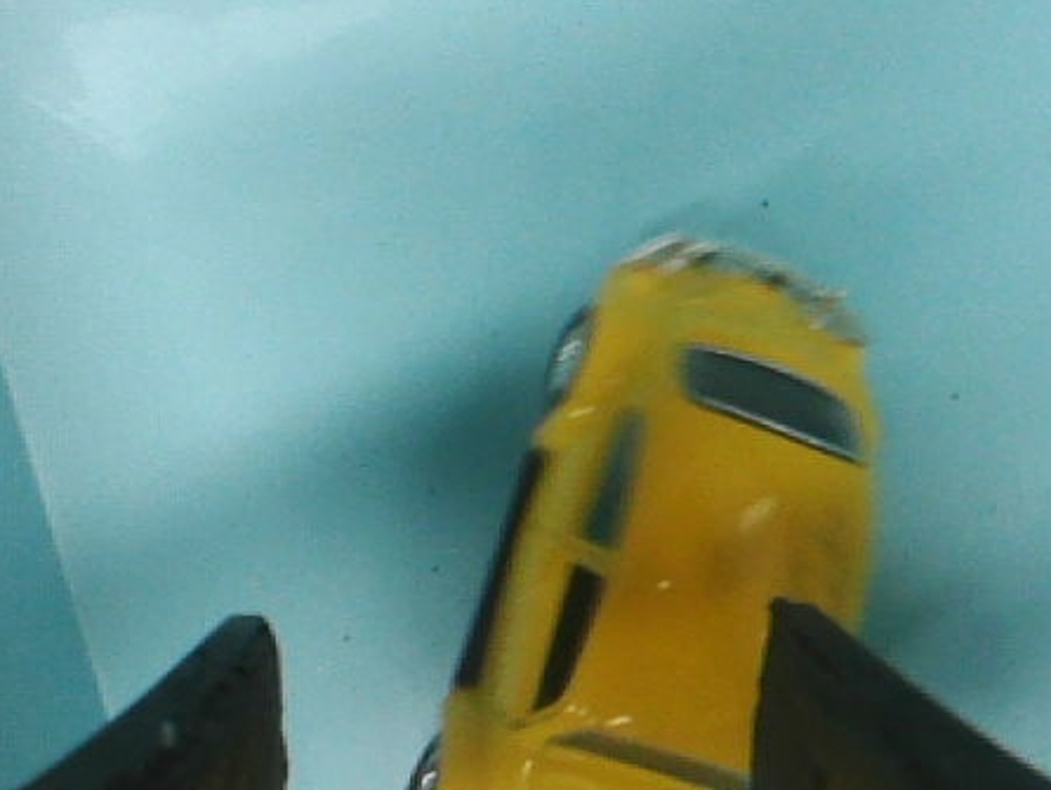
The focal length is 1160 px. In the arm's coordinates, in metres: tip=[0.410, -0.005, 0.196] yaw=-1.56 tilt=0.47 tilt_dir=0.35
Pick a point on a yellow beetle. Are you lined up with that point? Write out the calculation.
Yellow beetle: pixel (698, 477)
Where the gripper would land: (539, 701)
Offset right in the picture ≈ 0.019 m
Offset up in the picture ≈ 0.030 m
Picture right, in the arm's axes = (cos(yaw), sin(yaw)) = (cos(-1.56), sin(-1.56)) = (0.011, -1.000)
Picture up, in the arm's axes = (-sin(yaw), cos(yaw)) = (1.000, 0.011)
Move = offset right · picture right + offset up · picture up = 0.019 · (0.011, -1.000) + 0.030 · (1.000, 0.011) = (0.030, -0.019) m
Target = tip + move = (0.410, -0.005) + (0.030, -0.019) = (0.440, -0.024) m
Length of the move = √(0.030² + (-0.019)²) = 0.036 m
Lined up (within 0.02 m)? 0.036 ≥ 0.02, so no
